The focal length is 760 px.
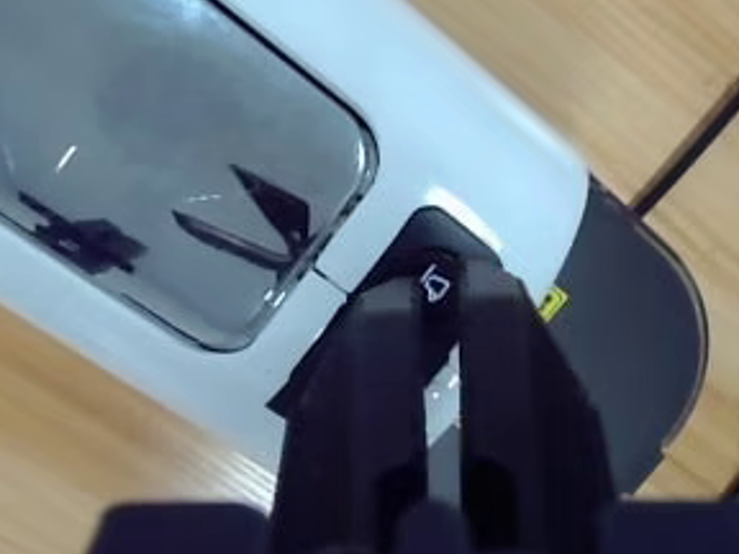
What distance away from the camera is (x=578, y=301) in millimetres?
192

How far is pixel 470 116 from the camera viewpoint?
0.14 m

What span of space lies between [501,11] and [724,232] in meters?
0.15

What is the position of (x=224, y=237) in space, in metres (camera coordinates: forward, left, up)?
(0.133, 0.025, 0.007)

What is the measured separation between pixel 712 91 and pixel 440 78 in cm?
25.9

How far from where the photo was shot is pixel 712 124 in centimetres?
35.2

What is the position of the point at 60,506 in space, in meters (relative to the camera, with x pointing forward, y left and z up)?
(0.370, 0.147, -0.110)

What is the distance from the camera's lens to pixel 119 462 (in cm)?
36.8

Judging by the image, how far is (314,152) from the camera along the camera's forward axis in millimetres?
132

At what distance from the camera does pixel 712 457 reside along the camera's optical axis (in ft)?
1.27

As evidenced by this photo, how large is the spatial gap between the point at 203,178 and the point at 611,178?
0.882 feet

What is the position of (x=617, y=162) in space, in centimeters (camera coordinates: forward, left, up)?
(35.6, -11.7, 5.4)

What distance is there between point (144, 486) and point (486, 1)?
0.28 metres

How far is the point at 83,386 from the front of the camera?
361mm

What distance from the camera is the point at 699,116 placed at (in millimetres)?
353

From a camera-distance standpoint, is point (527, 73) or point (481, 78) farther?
point (527, 73)

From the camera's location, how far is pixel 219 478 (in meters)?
0.37

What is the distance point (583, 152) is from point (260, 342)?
25.8cm
